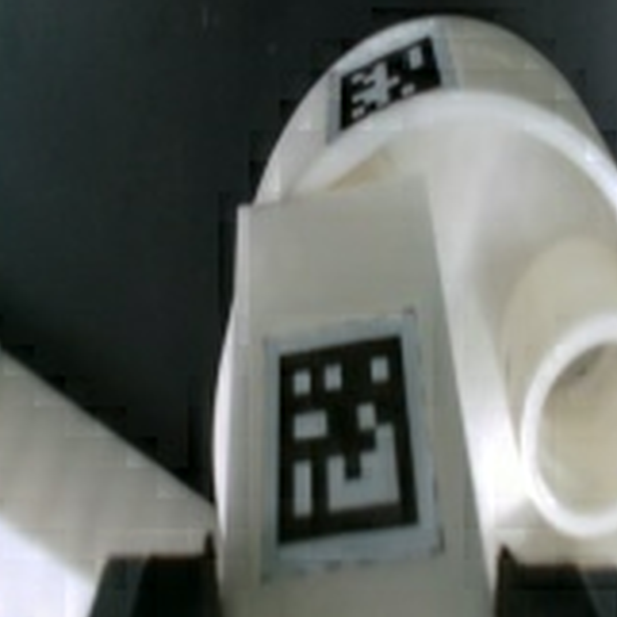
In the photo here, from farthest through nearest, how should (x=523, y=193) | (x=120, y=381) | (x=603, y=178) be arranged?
(x=120, y=381), (x=523, y=193), (x=603, y=178)

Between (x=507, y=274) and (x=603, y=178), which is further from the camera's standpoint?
(x=507, y=274)

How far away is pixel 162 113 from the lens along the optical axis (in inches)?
5.69

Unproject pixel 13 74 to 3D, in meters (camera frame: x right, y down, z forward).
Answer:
(-0.070, -0.031, 0.144)

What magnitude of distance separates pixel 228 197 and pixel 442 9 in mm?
57

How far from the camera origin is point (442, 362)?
0.08 m

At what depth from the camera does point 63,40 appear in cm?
14.1

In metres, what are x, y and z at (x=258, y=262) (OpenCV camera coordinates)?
(-0.007, -0.004, 0.090)

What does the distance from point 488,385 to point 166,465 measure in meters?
0.09

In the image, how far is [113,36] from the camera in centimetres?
14.0

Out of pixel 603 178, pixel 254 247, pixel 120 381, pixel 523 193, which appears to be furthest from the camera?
pixel 120 381

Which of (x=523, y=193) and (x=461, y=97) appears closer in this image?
(x=461, y=97)

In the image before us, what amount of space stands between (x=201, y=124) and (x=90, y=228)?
3.4 cm

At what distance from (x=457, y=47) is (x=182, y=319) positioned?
0.264 feet

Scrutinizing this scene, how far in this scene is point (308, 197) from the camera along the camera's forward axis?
9.4cm

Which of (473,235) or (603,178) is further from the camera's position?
(473,235)

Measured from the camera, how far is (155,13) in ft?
0.45

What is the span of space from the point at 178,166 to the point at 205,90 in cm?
1.3

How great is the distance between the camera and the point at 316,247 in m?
0.09

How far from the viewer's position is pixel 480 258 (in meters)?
0.14

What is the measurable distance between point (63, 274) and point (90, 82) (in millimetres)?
31

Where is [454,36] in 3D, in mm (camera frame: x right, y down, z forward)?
(31, -32, 127)

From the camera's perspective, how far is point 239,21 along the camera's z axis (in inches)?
5.40
